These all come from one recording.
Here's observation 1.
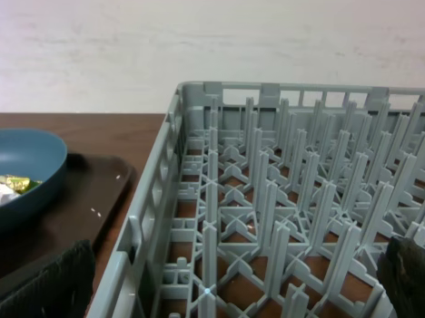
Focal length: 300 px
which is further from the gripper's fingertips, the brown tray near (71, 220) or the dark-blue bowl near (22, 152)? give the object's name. dark-blue bowl
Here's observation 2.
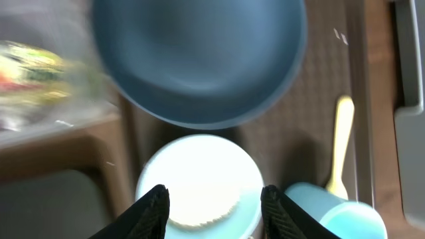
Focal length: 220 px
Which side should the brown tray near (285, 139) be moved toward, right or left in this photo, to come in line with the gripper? left
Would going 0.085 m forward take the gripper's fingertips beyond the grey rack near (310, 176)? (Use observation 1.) No
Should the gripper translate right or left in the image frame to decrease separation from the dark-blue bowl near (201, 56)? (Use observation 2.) left
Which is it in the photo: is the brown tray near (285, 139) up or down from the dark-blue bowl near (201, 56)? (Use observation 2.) down
